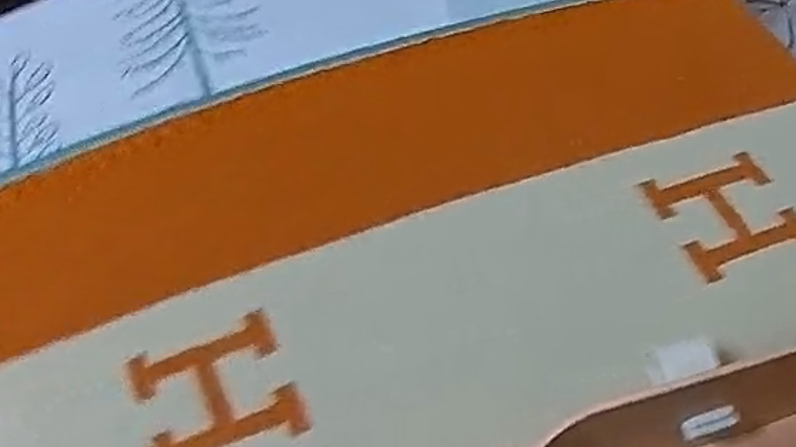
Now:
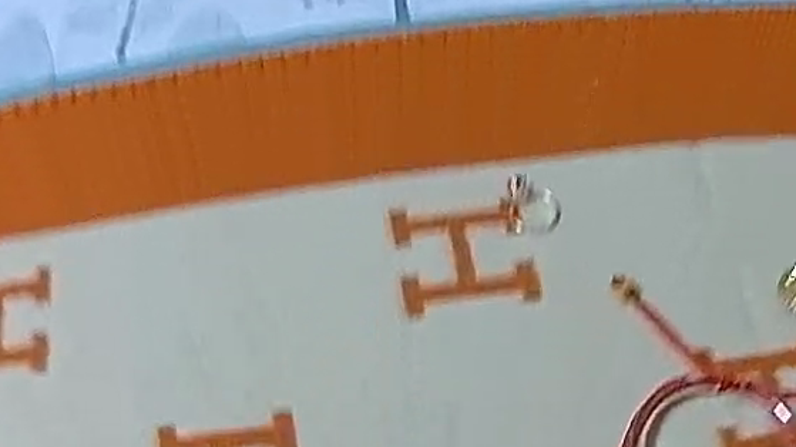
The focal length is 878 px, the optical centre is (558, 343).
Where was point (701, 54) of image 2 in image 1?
[2, 246]
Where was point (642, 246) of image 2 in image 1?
out of view
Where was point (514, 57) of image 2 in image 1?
out of view
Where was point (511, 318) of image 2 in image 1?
out of view
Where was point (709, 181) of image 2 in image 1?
out of view
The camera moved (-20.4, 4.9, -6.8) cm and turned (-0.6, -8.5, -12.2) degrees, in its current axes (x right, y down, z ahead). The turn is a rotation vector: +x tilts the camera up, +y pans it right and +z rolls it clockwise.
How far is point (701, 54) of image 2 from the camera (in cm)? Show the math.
Same point in image 1: (2, 246)
Lens distortion: too large to triangulate
Depth by eye ≈ 35.5 cm
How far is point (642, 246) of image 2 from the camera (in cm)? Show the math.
Same point in image 1: out of view, so can't triangulate
Depth by eye ≈ 30.3 cm
